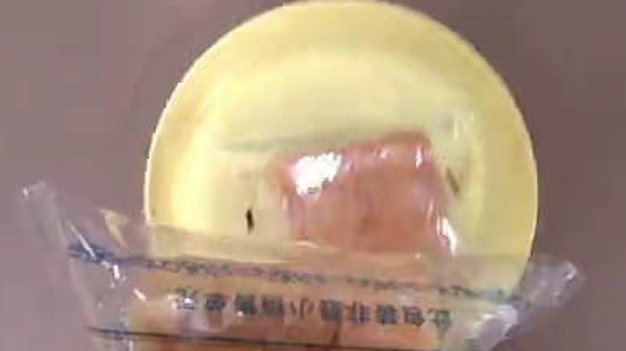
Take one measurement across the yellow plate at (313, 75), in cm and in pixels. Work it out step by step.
Real size: about 17.0 cm
Edge pixels: (166, 107), (527, 133)
Size in pixels = sqrt((527 - 166)^2 + (133 - 107)^2) = 362 px
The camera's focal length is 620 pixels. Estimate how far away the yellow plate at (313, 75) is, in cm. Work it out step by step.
Distance = focal length * real size / size in pixels = 620 * 17.0 / 362 = 29.1 cm
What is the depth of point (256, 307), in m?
0.14
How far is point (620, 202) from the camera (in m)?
0.32
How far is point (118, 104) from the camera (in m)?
0.30
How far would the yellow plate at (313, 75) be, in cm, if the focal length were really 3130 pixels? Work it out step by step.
Distance = focal length * real size / size in pixels = 3130 * 17.0 / 362 = 147.0 cm
